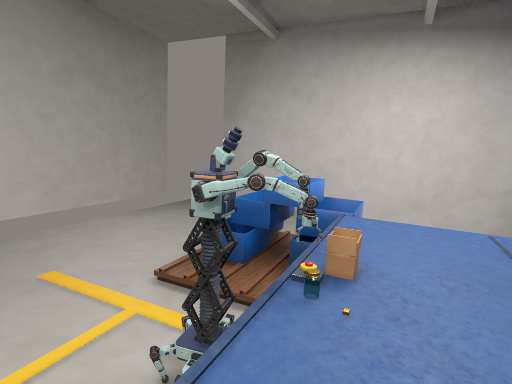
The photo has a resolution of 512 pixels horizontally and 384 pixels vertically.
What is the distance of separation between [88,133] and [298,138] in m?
5.053

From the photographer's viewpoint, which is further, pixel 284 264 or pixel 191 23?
pixel 191 23

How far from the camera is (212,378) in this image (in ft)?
3.100

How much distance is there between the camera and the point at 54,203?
662.7 cm

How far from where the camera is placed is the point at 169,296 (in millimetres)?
3240

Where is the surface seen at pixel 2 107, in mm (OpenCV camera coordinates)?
(-4632, -1544, 5587)

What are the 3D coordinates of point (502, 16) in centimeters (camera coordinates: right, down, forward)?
(471.2, -335.5, 584.5)

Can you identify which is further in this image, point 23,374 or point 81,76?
point 81,76

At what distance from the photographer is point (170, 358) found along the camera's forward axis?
231.2 cm

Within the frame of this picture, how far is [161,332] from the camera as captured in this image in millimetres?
2621

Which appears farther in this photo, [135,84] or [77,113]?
[135,84]

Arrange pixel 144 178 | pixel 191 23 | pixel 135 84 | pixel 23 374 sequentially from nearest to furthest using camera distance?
pixel 23 374
pixel 191 23
pixel 135 84
pixel 144 178

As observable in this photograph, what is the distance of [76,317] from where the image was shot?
2.779 meters

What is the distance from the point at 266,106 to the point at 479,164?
16.287ft

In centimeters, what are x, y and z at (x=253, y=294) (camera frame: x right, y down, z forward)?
(-2.5, 103.3, 308.2)

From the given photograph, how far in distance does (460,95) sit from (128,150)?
7.948m

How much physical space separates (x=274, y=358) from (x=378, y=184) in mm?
6724

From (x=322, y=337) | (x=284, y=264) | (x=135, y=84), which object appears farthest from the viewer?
(x=135, y=84)

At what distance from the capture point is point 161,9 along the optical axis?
22.902ft

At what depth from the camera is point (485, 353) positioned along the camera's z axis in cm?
113.1

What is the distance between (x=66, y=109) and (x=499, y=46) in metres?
8.917

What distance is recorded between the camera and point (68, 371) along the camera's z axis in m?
2.133

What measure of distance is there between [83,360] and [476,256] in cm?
297.8
